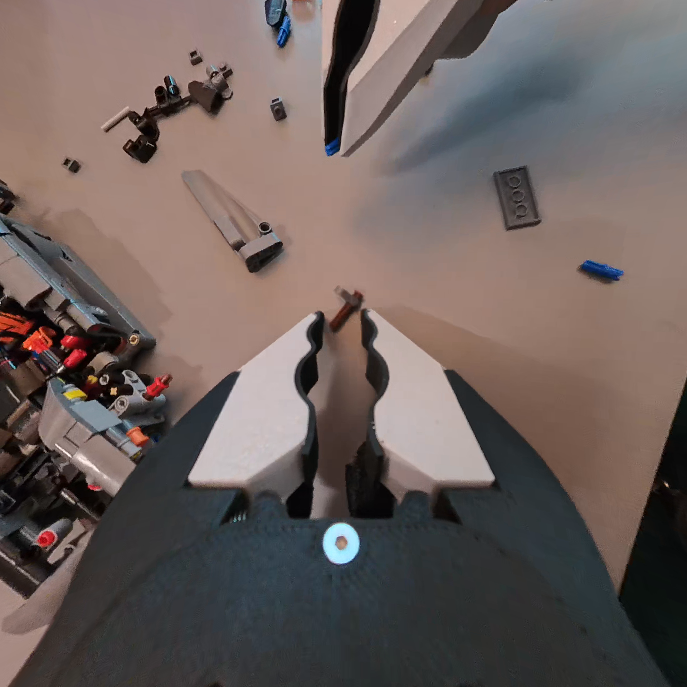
**Could you estimate how much farther point column 228, row 96 is from the camera than point column 81, row 382?
1) 11 millimeters
2) 49 millimeters
3) 23 millimeters**
2

**Is point column 98, row 252 at a shallower depth than point column 625, row 86?
1) Yes
2) No**
2

**Could you estimate how far point column 362, row 162 is from the camera?
1) 466 millimeters
2) 279 millimeters
3) 100 millimeters
4) 167 millimeters**
4

**depth from camera for point column 117, row 469
1) 118 millimeters
2) 289 millimeters
3) 184 millimeters**
1

**From where this photo was taken, how far away is point column 407, row 125?
1) 166 millimeters
2) 77 millimeters**
1

